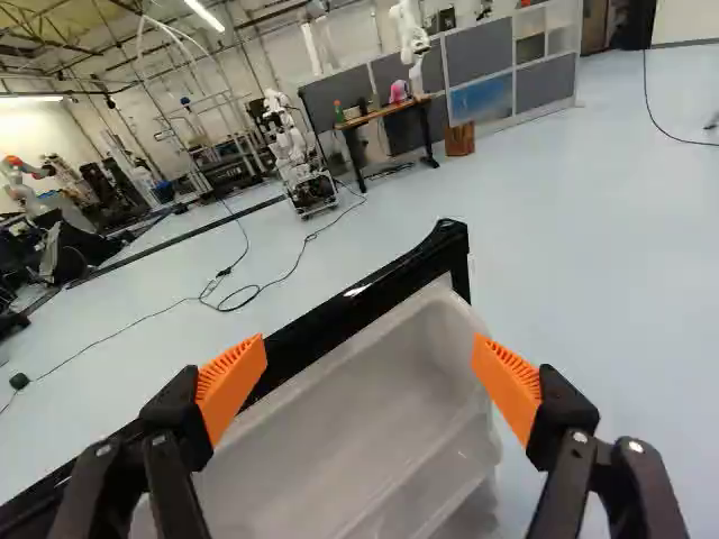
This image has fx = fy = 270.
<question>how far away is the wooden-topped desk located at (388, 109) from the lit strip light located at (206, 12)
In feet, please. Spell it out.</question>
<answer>eighteen feet</answer>
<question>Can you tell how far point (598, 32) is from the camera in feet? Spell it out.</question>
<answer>twenty-one feet</answer>
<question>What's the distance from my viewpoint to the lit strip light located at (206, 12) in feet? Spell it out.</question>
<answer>seventeen feet</answer>
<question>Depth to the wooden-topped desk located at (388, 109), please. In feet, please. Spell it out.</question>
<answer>nine feet</answer>
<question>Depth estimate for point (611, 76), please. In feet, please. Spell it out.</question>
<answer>fourteen feet</answer>
